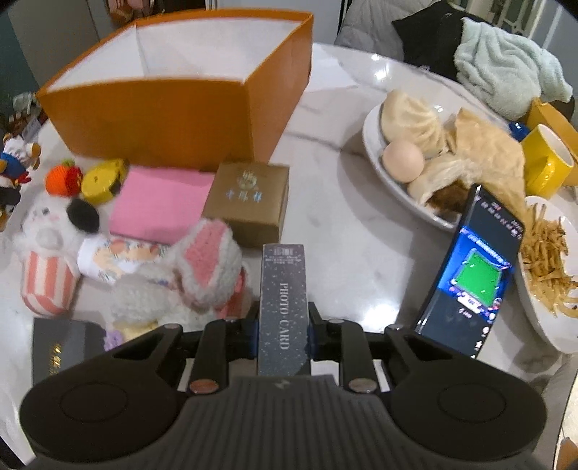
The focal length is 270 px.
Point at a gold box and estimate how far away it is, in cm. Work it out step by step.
Pixel: (247, 195)
Endpoints: (208, 196), (285, 210)
Apparent size = √((285 − 208)² + (210 − 196)²) = 78 px
Physical size ≈ 6.4 cm
Depth = focal length × physical size / apparent size = 270 × 6.4 / 78 = 22.2 cm
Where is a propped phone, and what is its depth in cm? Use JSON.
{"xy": [460, 309], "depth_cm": 18.4}
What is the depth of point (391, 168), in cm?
24.0
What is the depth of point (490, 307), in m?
0.18
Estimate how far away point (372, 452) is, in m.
0.04
